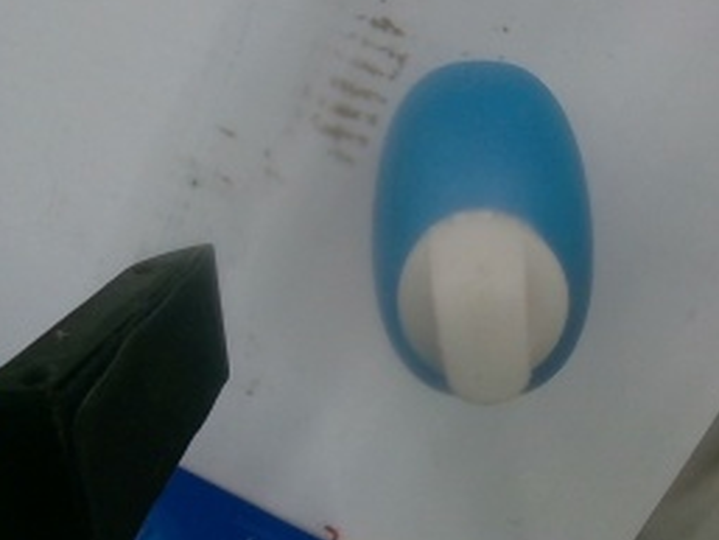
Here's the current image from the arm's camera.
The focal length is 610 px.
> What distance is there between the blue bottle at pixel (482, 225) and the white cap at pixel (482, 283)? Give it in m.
I get 0.013 m.
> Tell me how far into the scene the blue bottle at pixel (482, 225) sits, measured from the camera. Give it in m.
The camera is 0.117 m from the blue bottle at pixel (482, 225).
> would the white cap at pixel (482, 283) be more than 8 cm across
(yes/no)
no
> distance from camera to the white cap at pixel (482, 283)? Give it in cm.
Approximately 11.0 cm.
